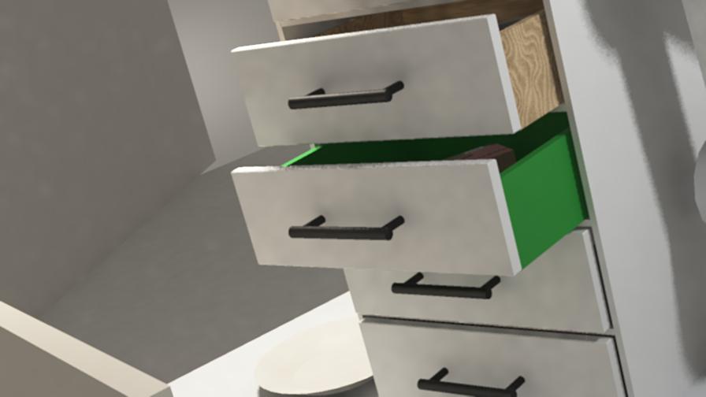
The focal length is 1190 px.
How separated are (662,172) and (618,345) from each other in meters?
0.173

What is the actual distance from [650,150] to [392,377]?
365 millimetres

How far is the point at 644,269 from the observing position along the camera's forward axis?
108.9 cm

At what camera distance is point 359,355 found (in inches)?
55.94

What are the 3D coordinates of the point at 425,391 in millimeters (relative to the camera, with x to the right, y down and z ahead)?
(75, 200, 1230)

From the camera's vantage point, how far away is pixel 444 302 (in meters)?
1.165

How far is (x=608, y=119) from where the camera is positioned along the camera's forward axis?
1043mm

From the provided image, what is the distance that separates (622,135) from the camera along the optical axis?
1.060m

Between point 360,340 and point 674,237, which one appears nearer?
point 674,237

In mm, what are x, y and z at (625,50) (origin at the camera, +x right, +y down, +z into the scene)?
(244, -133, 1065)

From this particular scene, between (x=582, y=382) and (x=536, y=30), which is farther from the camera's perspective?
(x=582, y=382)

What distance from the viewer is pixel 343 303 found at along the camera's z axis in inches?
63.33

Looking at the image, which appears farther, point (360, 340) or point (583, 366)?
point (360, 340)

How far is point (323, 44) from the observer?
3.424 ft

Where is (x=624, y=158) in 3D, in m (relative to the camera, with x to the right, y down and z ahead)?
(0.243, -0.036, 1.063)

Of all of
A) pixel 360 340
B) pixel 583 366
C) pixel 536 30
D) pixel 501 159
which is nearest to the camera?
pixel 536 30

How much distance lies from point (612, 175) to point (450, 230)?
173mm

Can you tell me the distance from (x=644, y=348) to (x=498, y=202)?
25.5 centimetres

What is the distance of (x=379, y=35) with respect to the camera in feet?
3.279

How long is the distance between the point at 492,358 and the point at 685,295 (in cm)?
19.6

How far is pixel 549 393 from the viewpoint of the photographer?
112.2 cm

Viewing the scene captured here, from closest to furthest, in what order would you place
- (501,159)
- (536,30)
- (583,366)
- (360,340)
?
(536,30)
(583,366)
(501,159)
(360,340)

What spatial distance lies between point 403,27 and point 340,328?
58.4cm
